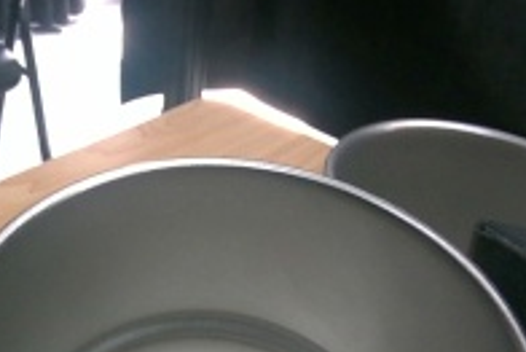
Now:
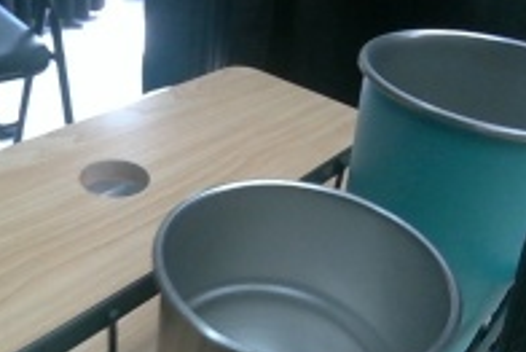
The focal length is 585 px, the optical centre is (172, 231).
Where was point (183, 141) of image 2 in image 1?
hidden
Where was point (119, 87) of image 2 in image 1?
[98, 95]
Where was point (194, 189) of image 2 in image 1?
hidden
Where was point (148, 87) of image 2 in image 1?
[127, 97]
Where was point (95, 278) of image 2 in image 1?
out of view
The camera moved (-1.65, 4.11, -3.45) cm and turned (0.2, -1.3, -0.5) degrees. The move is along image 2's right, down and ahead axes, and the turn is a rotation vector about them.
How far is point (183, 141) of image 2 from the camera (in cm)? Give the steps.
In image 1: hidden, so can't triangulate
Depth ~ 46.8 cm
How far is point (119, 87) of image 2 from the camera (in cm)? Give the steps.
In image 1: (98, 95)
Lens distortion: small
Without the rotation = (98, 95) rotated by (-0.2, 1.3, 0.5) degrees = (113, 97)
Shift in y = 97 - 87 = 10 px
Pixels from centre = 97 - 231 = -134 px
Depth = (focal length * move down - pixels from centre * move ahead) / shift = (585 * 4.11 - (-134) * (-3.45)) / 10 = (2404.35 - 462.3) / 10 = 1942.05 / 10 = 194.2 cm
